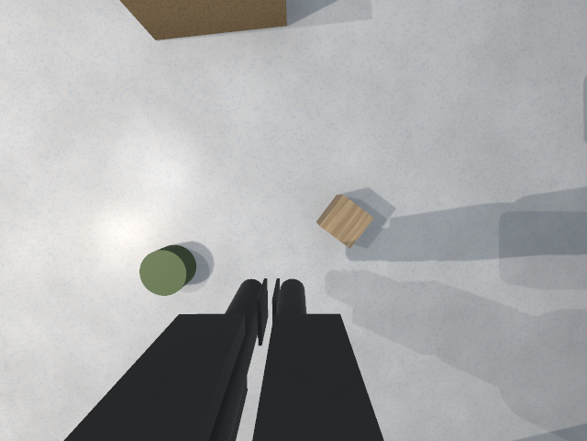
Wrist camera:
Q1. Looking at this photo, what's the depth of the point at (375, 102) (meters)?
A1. about 0.20 m

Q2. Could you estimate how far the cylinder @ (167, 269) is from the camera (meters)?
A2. about 0.20 m

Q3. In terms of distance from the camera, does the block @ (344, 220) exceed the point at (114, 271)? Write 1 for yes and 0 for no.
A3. 0

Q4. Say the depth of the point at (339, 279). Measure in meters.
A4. about 0.22 m

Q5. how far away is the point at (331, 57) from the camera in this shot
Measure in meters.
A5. about 0.20 m

